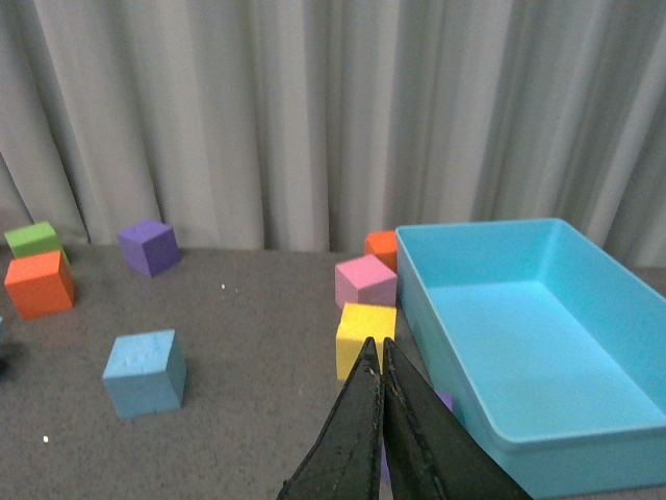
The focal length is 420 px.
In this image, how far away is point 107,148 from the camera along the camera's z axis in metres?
0.61

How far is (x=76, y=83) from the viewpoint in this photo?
0.56 metres

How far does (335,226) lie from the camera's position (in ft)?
2.37

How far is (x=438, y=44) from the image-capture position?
58.6 centimetres

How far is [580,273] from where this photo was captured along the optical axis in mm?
528

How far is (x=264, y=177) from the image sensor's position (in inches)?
26.49

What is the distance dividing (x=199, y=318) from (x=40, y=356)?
0.18 metres

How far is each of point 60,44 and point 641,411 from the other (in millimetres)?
800

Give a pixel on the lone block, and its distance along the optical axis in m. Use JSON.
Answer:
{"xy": [147, 372], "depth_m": 0.386}

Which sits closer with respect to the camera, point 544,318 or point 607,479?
point 607,479

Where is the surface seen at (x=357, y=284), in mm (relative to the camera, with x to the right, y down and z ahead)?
(29, 36, 503)

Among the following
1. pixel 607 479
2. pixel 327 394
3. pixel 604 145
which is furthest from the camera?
pixel 604 145

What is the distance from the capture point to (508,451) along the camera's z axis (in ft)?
0.94

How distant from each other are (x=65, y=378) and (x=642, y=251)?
34.18 inches

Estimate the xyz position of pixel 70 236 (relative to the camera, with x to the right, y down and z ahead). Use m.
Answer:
(-0.454, -0.031, 0.708)

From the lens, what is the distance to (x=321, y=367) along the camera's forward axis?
47.0 cm

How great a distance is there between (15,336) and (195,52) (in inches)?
16.89

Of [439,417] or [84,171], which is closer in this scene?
[439,417]
